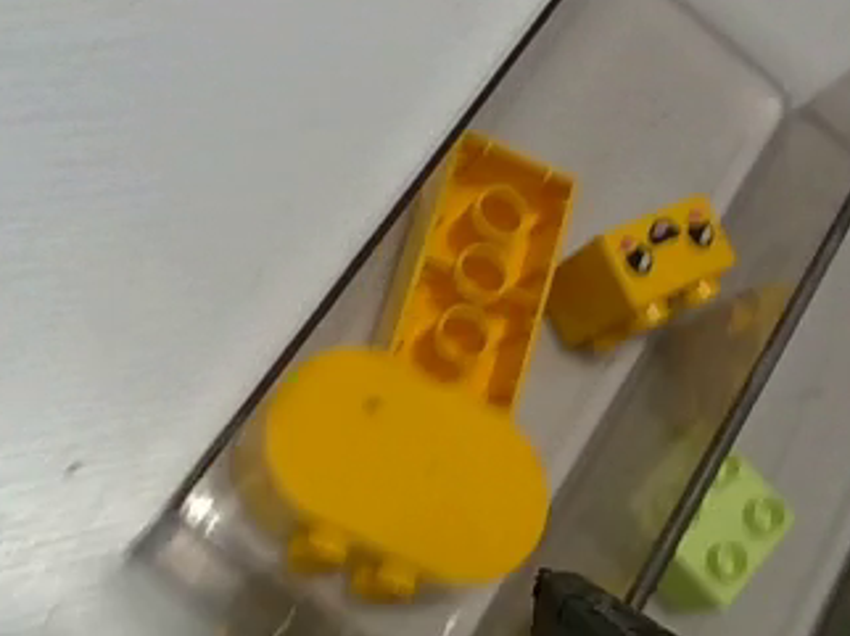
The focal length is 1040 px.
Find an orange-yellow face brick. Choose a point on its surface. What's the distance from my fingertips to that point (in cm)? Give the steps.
Where the fingertips would meet: pixel (241, 594), depth ≈ 14.9 cm
Orange-yellow face brick: pixel (653, 267), depth ≈ 23.6 cm
Forward = object depth − fingertip depth = 23.6 − 14.9 = 8.7 cm
Right of the fingertips ≈ 9.1 cm
Down from the fingertips ≈ -6.5 cm
Total distance = √(forward² + right² + down²) = √(8.7² + 9.1² + (-6.5)²) = 14.2 cm
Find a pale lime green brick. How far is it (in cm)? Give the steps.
Pixel: (740, 521)
Edge pixels: (695, 608), (764, 480)
Size in the image = √((764 − 695)² + (608 − 480)²) = 145 px
Real size ≈ 3.6 cm
Depth = focal length × real size ÷ size in the image = 1040 × 3.6 ÷ 145 = 25.8 cm
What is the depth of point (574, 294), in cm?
25.1
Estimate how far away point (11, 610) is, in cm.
21.9
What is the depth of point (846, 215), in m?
0.219
